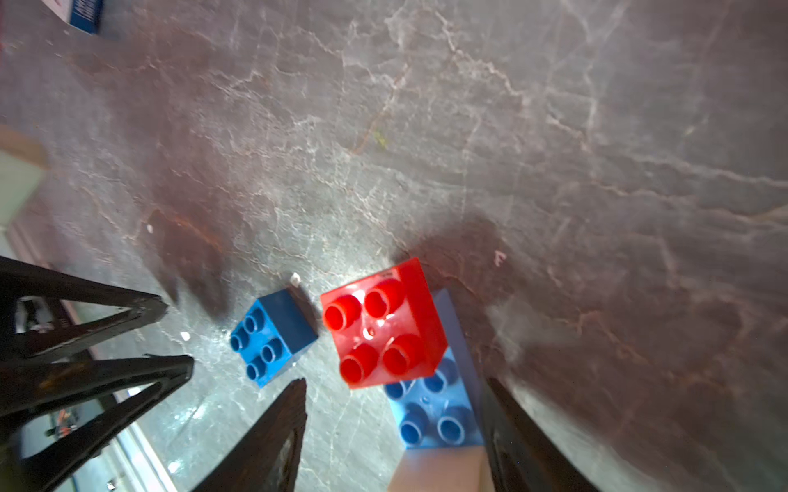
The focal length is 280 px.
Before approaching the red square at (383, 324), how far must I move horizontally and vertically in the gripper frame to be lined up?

0.3 centimetres left, then 2.4 centimetres up.

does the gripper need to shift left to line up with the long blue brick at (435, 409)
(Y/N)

N.

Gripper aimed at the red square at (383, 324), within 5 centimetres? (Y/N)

Y.

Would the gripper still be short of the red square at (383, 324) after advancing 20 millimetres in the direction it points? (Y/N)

N.

